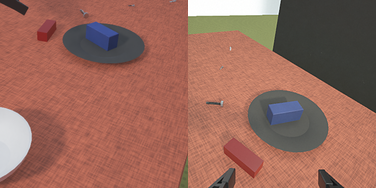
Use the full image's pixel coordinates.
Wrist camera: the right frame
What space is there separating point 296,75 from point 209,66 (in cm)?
27.5

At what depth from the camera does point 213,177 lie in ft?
0.689

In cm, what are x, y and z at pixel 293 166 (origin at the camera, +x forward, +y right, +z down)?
(25.1, 1.8, 12.2)

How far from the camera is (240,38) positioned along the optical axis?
25.97 inches

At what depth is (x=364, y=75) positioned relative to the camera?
2.218 feet

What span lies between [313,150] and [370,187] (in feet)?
0.333

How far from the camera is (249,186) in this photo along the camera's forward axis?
0.212m

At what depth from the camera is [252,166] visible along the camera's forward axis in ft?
0.703

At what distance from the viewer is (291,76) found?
1.588 feet

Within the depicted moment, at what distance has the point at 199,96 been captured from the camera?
13.03 inches

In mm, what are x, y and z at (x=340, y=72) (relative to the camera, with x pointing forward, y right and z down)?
(748, 286, -105)

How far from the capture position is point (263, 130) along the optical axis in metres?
0.281

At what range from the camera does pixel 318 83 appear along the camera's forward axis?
47.9 cm

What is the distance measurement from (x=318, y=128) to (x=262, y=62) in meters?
0.314

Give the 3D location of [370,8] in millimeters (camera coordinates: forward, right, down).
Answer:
(585, 333, -325)

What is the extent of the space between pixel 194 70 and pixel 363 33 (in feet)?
2.127

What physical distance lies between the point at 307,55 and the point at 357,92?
323mm

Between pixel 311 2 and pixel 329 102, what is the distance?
22.36 inches
